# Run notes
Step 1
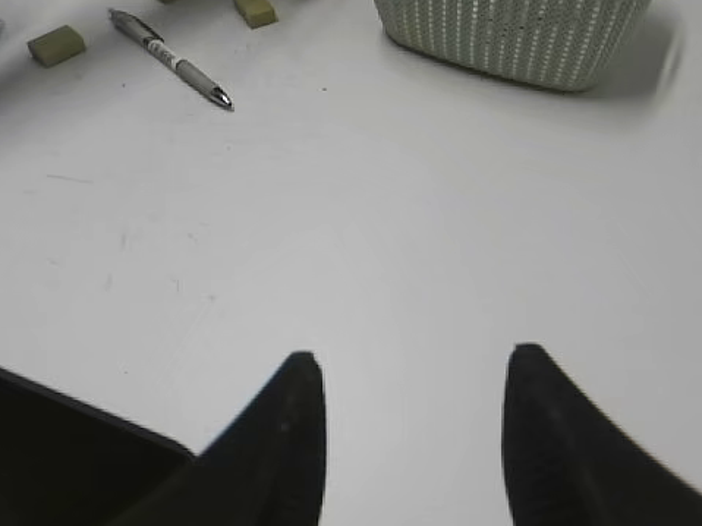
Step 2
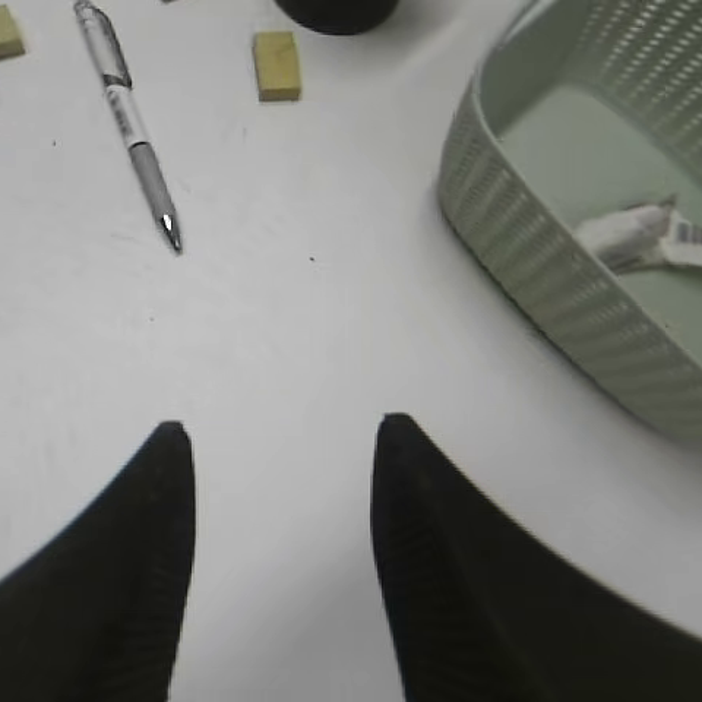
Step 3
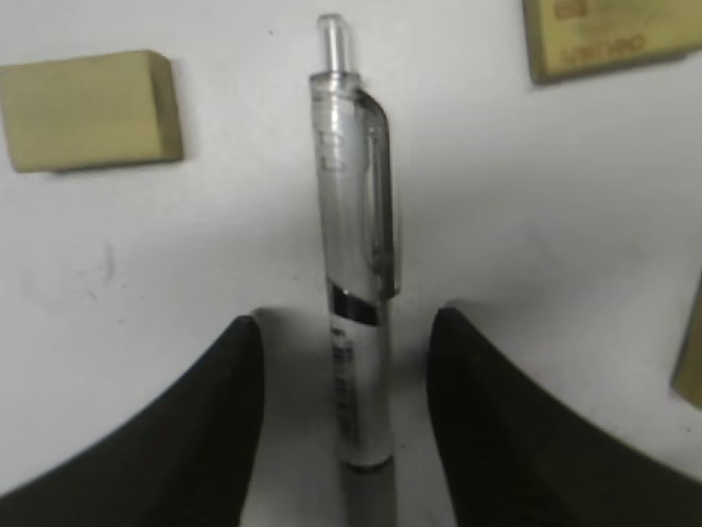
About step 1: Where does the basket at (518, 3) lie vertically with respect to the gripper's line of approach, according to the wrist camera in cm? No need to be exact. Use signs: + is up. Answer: +3
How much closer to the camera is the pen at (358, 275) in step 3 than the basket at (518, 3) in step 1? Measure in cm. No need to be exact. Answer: 35
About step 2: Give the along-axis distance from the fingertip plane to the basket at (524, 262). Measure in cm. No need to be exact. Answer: 19
